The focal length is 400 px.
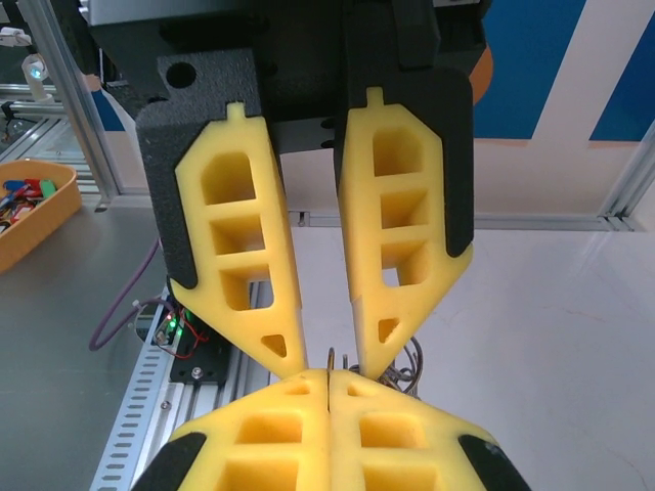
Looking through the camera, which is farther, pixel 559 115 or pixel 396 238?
pixel 559 115

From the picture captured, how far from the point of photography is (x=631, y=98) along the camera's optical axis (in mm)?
684

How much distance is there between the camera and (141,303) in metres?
0.57

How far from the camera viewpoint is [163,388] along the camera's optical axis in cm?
48.9

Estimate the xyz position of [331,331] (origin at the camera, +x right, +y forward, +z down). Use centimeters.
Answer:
(0.8, 56.1, 12.1)

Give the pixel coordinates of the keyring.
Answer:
(333,358)

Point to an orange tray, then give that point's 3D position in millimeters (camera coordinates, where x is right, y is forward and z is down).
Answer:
[51, 220], at (-461, 671, -42)

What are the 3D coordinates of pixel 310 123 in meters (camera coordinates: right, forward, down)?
(-0.005, 0.123, -0.038)

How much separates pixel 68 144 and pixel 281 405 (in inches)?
41.59

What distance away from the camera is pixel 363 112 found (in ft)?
0.28

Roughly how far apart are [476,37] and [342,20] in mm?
48

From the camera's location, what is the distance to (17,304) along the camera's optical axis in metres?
0.57

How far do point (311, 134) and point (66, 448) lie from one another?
48.6 cm

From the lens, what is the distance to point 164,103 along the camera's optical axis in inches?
3.26

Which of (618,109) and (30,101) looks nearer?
(618,109)

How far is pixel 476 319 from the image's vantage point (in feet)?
1.92

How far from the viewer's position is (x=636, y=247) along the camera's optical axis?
71.4 cm

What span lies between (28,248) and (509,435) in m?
0.74
